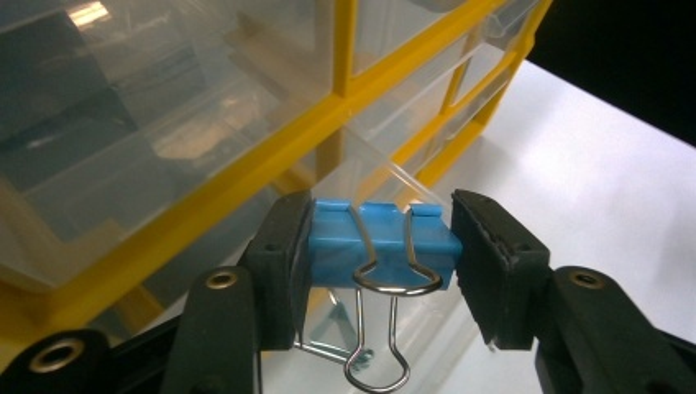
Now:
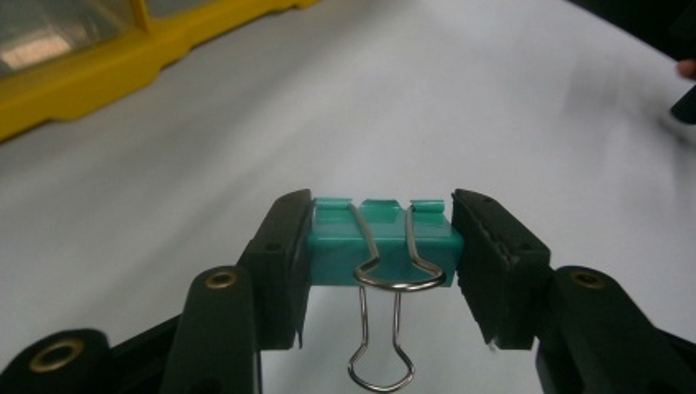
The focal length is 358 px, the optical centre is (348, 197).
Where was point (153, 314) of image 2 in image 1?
out of view
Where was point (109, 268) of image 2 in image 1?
out of view
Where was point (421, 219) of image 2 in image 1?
on the gripper
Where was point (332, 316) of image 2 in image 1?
out of view
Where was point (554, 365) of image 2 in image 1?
on the gripper
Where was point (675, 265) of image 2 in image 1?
out of view
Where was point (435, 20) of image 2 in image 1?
[532, 184]
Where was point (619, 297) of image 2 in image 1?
on the gripper
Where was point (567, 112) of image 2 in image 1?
[655, 281]
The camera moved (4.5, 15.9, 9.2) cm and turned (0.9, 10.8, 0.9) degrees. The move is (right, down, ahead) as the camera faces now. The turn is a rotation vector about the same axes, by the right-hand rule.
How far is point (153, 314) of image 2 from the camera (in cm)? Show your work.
Same point in image 1: out of view, so can't triangulate
Depth by eye: about 14.8 cm
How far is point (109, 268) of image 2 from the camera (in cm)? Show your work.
Same point in image 1: out of view, so can't triangulate
Depth by eye: about 15.3 cm
